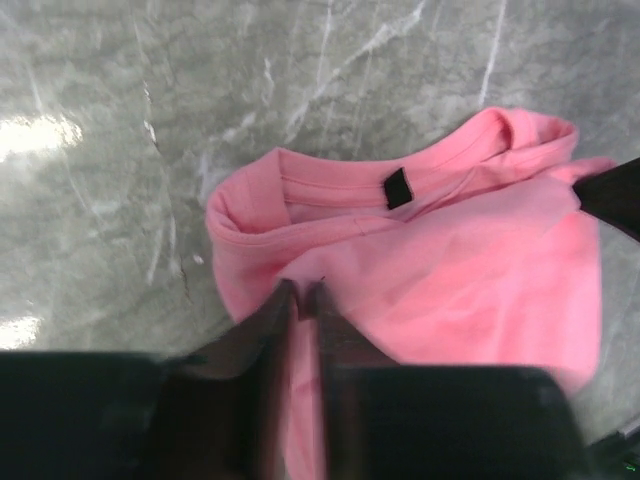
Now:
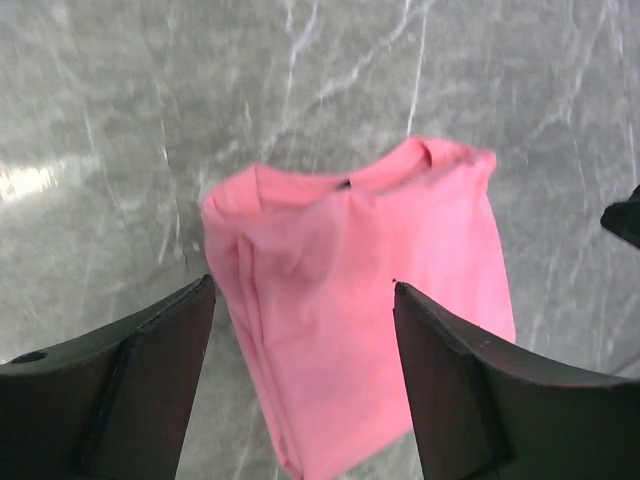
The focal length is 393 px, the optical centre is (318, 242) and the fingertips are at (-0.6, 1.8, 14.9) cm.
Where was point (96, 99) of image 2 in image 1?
[45, 52]
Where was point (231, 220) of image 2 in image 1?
[246, 230]
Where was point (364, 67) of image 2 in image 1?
[430, 3]
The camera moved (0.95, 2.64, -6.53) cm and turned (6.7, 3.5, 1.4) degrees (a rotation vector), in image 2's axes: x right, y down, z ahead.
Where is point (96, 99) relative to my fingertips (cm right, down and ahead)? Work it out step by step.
Same point in image 1: (45, 52)
Lens distortion: small
Corrected for the turn = (45, 52) rotated by (-6.7, -3.5, -1.4) degrees = (18, 106)
Shift in x = 18 − 96 = -78 px
Pixels from centre = 18 − 318 = -300 px
Depth = (focal length × move right − pixels from centre × move ahead) ÷ shift = (393 × 0.95 − (-300) × (-6.53)) ÷ (-78) = (373.35 − 1959) ÷ (-78) = -1585.65 ÷ (-78) = 20.3 cm
Right of the camera ≈ -11.6 cm
Down from the camera ≈ -7.5 cm
Offset = (right, down, depth) − fingertips = (-11.6, -7.5, 20.3) − (-0.6, 1.8, 14.9) = (-11.0, -9.3, 5.4) cm
Between the fingers? no
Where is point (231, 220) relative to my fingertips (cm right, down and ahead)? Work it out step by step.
Same point in image 1: (246, 230)
Lens distortion: small
Corrected for the turn = (246, 230) rotated by (-6.7, -3.5, -1.4) degrees = (221, 278)
Shift in y = 278 − 220 = 58 px
Pixels from centre = 278 − 242 = 36 px
Depth = (focal length × move down − pixels from centre × move ahead) ÷ shift = (393 × 2.64 − 36 × (-6.53)) ÷ 58 = (1037.52 − (-235.08)) ÷ 58 = 1272.6 ÷ 58 = 21.9 cm
Right of the camera = (x − centre x) × depth ÷ focal length = (231 − 318) × 21.9 ÷ 393 = -4.8 cm
Down from the camera = (y − centre y) × depth ÷ focal length = (220 − 242) × 21.9 ÷ 393 = -1.2 cm
Offset = (right, down, depth) − fingertips = (-4.8, -1.2, 21.9) − (-0.6, 1.8, 14.9) = (-4.2, -3.0, 7.0) cm
Between the fingers? no
